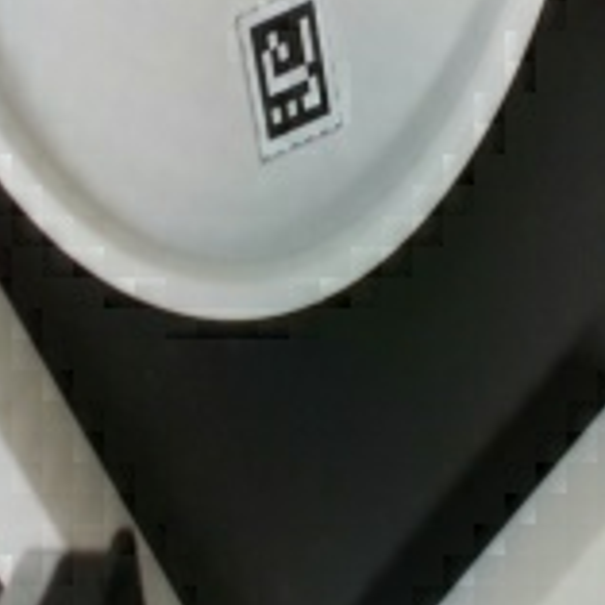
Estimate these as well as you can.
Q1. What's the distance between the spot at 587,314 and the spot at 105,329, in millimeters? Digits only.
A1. 160

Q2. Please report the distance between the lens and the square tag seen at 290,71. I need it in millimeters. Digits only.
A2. 184

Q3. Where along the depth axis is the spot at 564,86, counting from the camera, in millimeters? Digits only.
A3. 186

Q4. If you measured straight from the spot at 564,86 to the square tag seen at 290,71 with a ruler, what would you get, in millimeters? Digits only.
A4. 86

